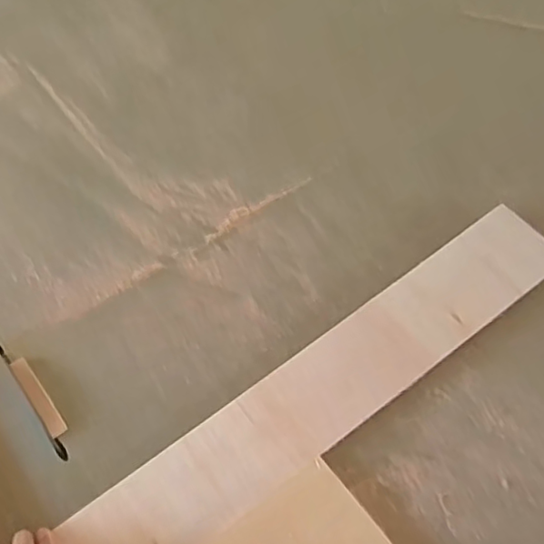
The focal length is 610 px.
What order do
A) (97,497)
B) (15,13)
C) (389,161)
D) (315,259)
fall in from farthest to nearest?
(15,13) → (389,161) → (315,259) → (97,497)

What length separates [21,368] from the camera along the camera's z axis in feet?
2.102

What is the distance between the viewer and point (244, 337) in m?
0.693

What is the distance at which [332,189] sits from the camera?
799mm

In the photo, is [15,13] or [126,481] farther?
[15,13]

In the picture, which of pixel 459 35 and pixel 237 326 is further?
pixel 459 35

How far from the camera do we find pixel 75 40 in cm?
89.6

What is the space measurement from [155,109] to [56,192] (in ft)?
0.623

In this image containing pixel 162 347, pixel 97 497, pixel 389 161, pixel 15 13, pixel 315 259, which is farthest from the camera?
pixel 15 13

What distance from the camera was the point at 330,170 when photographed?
2.661 ft

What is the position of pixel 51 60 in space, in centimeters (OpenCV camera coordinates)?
(-32.6, -31.1, 87.4)

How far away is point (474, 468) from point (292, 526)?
0.198 metres

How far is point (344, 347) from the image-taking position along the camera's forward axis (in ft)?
2.244

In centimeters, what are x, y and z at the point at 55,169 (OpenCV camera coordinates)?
(-28.7, -13.5, 78.0)

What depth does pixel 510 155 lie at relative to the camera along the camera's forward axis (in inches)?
32.32

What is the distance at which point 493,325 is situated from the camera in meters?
0.724

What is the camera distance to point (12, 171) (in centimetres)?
77.2

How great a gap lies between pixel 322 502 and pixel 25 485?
0.987 feet

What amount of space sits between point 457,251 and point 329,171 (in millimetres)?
188

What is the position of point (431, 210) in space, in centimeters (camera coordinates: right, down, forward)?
(19.5, -7.5, 78.8)

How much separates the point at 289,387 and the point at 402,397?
0.122m

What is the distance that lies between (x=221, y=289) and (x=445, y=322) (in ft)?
0.837
